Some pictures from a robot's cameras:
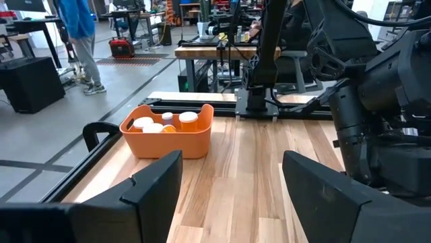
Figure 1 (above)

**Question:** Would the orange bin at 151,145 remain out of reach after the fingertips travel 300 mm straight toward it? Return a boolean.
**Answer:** true

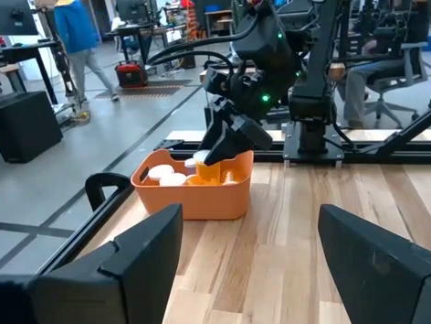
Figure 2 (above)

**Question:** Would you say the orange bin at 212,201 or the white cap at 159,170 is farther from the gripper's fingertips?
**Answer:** white cap

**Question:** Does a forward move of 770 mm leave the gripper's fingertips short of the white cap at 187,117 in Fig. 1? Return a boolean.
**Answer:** false

